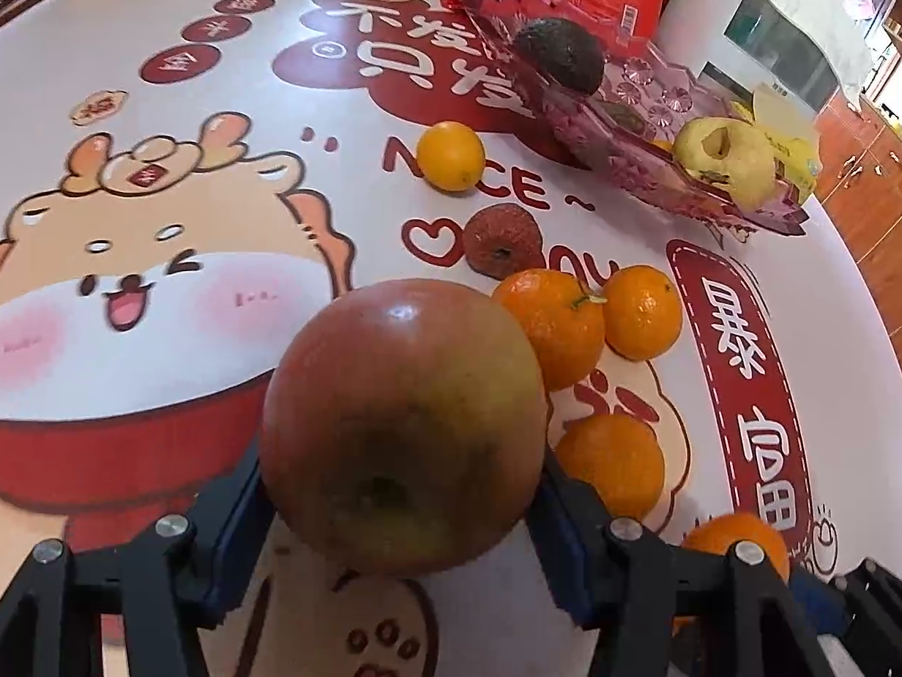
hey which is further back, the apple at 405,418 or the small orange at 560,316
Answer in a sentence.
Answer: As for the apple at 405,418 and the small orange at 560,316, the farther away is the small orange.
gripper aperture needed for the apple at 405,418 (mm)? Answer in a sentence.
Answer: The apple at 405,418 measures 55 millimetres across.
